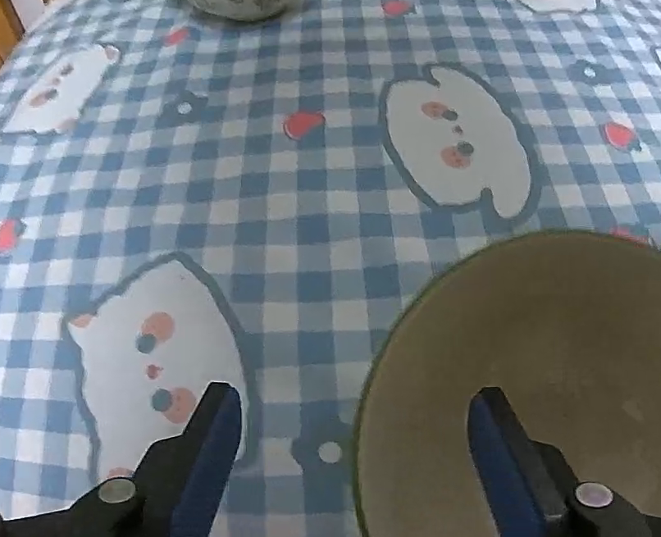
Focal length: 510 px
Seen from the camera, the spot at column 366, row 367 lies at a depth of 19.7 centimetres.
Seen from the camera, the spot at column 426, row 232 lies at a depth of 22.8 centimetres.
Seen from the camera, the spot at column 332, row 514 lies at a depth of 16.9 centimetres.
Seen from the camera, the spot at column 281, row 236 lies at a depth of 23.1 centimetres.
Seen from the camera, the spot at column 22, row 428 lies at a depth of 18.8 centimetres.
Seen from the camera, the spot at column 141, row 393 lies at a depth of 19.6 centimetres.
